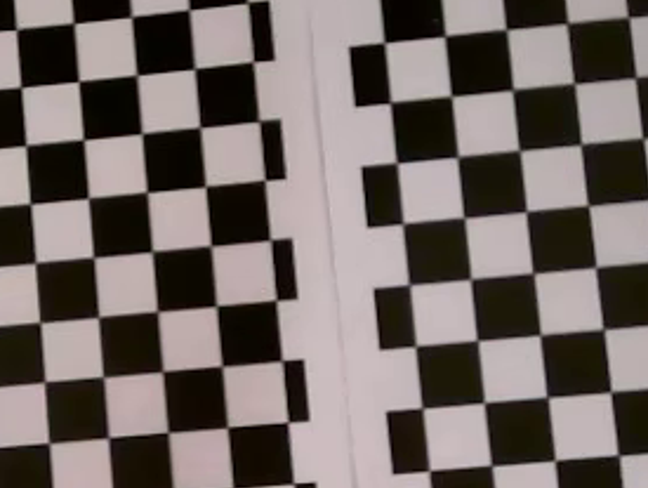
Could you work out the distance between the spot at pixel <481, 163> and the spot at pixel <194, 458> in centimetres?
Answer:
Measured point to point, the spot at pixel <481, 163> and the spot at pixel <194, 458> are 4.8 cm apart.
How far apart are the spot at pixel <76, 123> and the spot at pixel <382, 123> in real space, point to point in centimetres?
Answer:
The estimated distance from the spot at pixel <382, 123> to the spot at pixel <76, 123> is 3.6 cm.
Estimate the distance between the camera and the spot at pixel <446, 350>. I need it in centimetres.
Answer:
Relative to the camera, the spot at pixel <446, 350> sits at a depth of 9.6 cm.
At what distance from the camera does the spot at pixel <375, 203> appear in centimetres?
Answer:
The scene depth at the spot at pixel <375, 203> is 9.6 cm.
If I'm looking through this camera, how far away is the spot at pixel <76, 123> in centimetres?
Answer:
The range from the camera to the spot at pixel <76, 123> is 9.4 cm.
